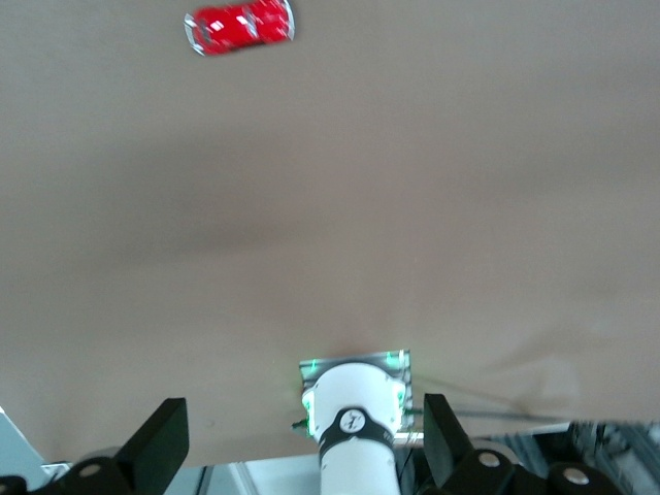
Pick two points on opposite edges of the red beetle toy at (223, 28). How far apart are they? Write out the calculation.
True size: about 12.3 cm
Endpoints: (186, 34), (292, 19)
Size in the image = sqrt((292 - 186)^2 + (34 - 19)^2) = 107 px
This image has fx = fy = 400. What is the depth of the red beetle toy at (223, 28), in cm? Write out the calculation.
Distance = focal length * true size / size in the image = 400 * 12.3 / 107 = 46.0 cm
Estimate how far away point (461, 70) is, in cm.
47.7
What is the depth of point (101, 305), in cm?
63.7
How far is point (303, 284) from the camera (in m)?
0.623
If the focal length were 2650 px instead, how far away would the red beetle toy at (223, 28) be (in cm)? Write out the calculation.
Distance = focal length * true size / size in the image = 2650 * 12.3 / 107 = 304.6 cm
